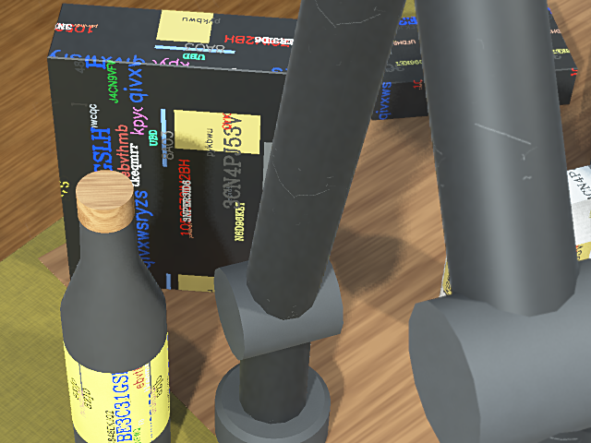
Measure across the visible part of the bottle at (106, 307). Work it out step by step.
Real span: about 5.9 cm
Edge pixels: (60, 309), (165, 305)
Apparent span = sqrt((165 - 60)^2 + (309 - 305)^2) = 105 px
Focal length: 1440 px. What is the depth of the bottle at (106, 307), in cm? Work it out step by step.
Distance = focal length * real span / apparent span = 1440 * 5.9 / 105 = 80.9 cm
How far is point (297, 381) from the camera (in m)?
0.872
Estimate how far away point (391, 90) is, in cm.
112.8
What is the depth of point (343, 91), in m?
0.630
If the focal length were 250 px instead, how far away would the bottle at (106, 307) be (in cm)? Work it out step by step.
Distance = focal length * real span / apparent span = 250 * 5.9 / 105 = 14.0 cm
